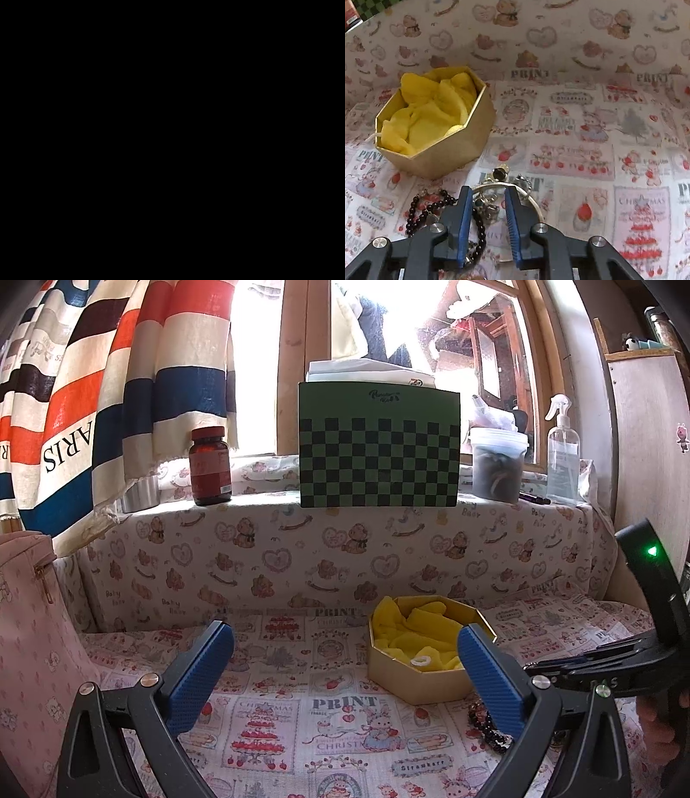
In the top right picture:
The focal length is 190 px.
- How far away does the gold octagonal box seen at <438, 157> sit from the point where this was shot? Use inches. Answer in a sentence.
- The gold octagonal box seen at <438, 157> is at a depth of 6in.
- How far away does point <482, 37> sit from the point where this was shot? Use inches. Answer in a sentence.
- Point <482, 37> is at a depth of 8in.
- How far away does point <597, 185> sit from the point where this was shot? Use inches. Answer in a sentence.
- Point <597, 185> is at a depth of 5in.
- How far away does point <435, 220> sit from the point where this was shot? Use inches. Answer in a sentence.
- Point <435, 220> is at a depth of 5in.
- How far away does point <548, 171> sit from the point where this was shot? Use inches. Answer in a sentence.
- Point <548, 171> is at a depth of 6in.
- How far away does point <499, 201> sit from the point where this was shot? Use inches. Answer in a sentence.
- Point <499, 201> is at a depth of 6in.
